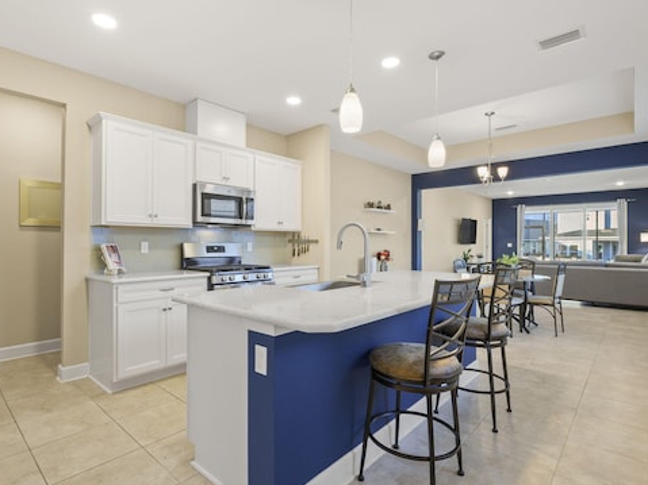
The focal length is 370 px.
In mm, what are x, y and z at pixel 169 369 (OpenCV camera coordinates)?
(-1390, 1136, 3307)

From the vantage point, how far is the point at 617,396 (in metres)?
3.03

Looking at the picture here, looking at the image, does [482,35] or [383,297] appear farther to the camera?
[482,35]

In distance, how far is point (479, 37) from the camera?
8.98ft

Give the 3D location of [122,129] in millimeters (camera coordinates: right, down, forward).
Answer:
(-1777, -1000, 3183)

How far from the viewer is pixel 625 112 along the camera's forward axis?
489cm

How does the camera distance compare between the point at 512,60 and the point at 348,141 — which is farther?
the point at 348,141

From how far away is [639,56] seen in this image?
3.01 meters

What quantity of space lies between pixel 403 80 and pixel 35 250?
4.14 m

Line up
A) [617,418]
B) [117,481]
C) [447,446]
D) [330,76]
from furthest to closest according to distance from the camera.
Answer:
[330,76], [617,418], [447,446], [117,481]

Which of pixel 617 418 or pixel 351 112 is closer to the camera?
pixel 351 112

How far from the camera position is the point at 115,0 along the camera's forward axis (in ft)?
7.37

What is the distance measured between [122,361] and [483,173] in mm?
5292

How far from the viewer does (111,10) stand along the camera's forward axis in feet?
7.67

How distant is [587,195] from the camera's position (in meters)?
10.9

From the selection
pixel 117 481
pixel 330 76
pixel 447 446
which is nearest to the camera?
pixel 117 481

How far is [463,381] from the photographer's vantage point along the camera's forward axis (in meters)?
3.21

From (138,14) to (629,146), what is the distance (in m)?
6.23

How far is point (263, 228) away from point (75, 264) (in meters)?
1.95

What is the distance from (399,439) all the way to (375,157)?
4.80 meters

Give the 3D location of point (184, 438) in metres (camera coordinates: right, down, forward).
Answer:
(-0.86, 1.20, 2.27)

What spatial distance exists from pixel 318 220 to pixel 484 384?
8.29 ft

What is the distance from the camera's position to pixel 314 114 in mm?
4284
